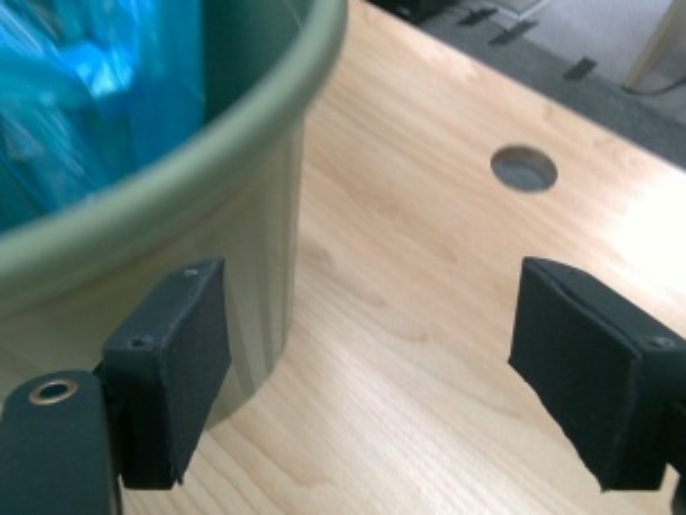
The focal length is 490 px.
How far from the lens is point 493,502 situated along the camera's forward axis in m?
0.246

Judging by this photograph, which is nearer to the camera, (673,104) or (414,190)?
(414,190)

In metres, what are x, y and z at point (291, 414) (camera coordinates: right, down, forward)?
(-0.029, 0.087, 0.268)

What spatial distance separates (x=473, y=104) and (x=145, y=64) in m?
0.306

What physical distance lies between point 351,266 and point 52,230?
24.1 cm

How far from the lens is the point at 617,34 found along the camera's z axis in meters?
1.653

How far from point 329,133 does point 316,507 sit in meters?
0.268

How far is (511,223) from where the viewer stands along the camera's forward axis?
346mm

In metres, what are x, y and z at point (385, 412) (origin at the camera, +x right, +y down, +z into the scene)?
(0.023, 0.086, 0.270)

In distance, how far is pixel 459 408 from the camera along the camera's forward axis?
272mm

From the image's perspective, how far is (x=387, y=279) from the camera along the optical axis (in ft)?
1.040

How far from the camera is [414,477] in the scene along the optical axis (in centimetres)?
25.2

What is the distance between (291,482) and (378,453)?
48 mm

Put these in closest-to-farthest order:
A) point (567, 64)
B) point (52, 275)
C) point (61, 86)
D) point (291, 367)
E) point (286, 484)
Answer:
point (52, 275)
point (61, 86)
point (286, 484)
point (291, 367)
point (567, 64)

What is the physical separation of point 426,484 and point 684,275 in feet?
0.736

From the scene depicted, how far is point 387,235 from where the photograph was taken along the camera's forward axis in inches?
13.26

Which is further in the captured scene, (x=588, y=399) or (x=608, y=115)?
(x=608, y=115)

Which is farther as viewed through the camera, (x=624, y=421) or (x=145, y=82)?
(x=145, y=82)

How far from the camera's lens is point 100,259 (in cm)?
9.2

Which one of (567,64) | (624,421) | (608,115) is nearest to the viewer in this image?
(624,421)

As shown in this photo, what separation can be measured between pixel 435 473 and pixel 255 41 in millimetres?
225

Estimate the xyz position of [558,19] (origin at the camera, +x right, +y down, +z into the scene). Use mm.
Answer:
(745, -824, 1700)

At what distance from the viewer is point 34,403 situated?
0.059 m
